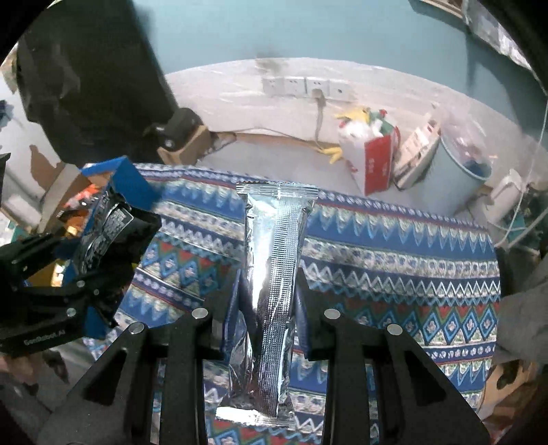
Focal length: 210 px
is pixel x=117, y=138 more distant from the lens than the long silver foil packet at x=274, y=270 -> Yes
Which object lies further away from the lens, the black bag at x=109, y=233 or pixel x=86, y=178? -> pixel x=86, y=178
What's the depth to pixel x=221, y=140? [centimeters] Number only. -> 102.5
How far from the camera would you say pixel x=405, y=314 is? [centimeters] Number only. -> 21.6
Find the depth of pixel x=234, y=237. [centimeters] Number only. -> 31.1
